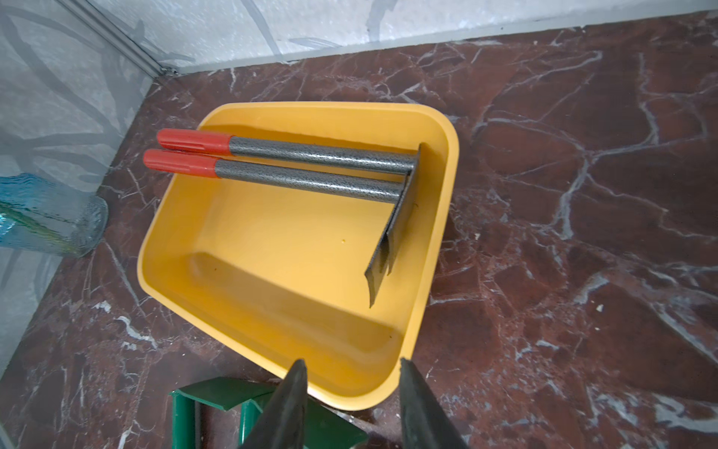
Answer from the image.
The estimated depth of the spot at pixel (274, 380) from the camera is 11.2 in.
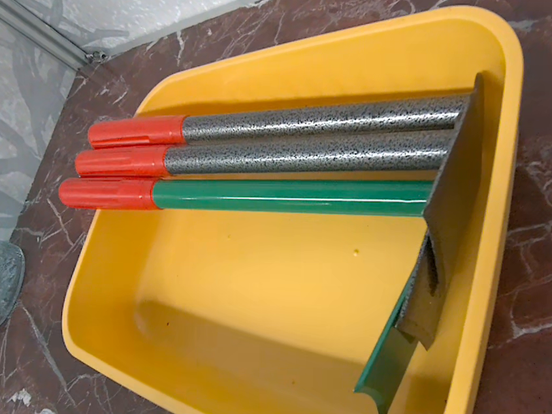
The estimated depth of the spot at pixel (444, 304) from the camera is 10.1 in.
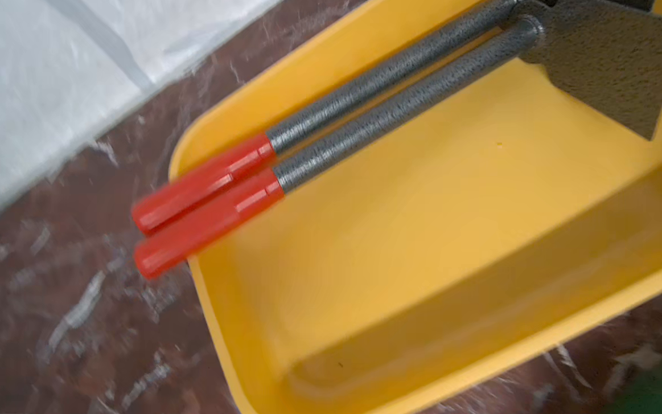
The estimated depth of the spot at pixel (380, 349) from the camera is 11.3 in.
